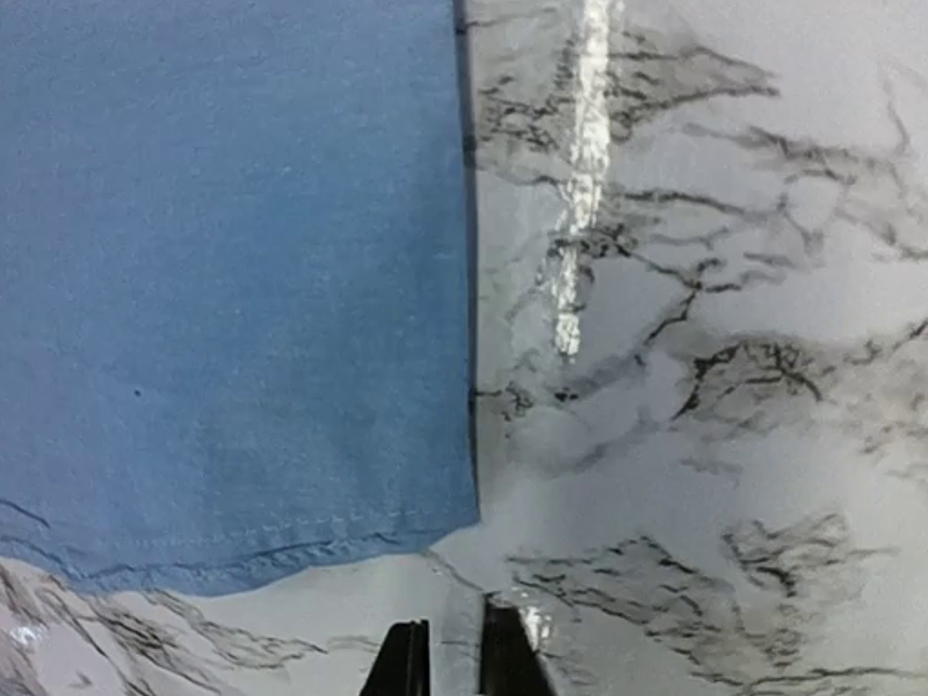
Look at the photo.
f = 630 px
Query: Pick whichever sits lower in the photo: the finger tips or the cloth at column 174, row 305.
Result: The finger tips.
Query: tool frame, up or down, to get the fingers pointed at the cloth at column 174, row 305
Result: Up.
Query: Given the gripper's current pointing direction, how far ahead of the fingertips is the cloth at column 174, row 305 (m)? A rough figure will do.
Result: 0.06 m.
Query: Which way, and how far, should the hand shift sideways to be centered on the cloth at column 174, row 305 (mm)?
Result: 58 mm to the left.
